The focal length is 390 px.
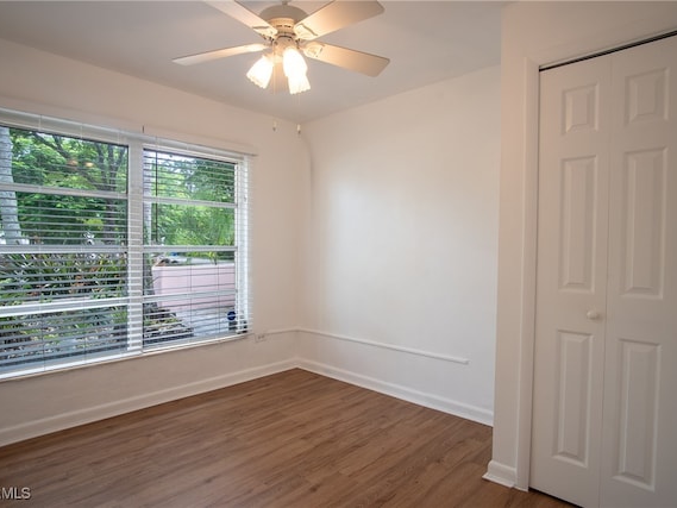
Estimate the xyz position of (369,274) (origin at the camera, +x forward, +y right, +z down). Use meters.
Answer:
(3.71, 0.29, 0.19)

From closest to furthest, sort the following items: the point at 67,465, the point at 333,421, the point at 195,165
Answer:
the point at 67,465 → the point at 333,421 → the point at 195,165

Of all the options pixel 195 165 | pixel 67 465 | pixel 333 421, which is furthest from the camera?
pixel 195 165

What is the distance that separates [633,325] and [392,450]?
1551mm

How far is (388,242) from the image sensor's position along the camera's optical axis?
3557 millimetres

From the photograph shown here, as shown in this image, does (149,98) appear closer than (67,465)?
No

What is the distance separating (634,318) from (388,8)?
6.62ft

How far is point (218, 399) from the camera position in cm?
332

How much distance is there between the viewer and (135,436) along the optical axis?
8.70 ft

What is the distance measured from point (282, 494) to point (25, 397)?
1919 millimetres

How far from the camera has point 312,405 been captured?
3228mm

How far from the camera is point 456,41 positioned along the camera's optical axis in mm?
2519

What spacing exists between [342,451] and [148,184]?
8.37 feet

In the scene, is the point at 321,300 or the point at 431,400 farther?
the point at 321,300

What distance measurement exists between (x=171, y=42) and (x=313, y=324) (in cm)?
285

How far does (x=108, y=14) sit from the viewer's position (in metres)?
2.19

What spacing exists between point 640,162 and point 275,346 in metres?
3.37

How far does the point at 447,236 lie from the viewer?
315 centimetres

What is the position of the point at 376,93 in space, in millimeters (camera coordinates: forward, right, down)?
(3413, 332, -1411)

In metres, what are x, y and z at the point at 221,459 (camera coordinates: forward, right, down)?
(2.38, -0.72, 1.27)

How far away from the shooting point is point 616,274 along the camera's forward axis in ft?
6.24

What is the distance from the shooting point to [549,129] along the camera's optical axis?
2084 mm

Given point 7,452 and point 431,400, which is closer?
point 7,452
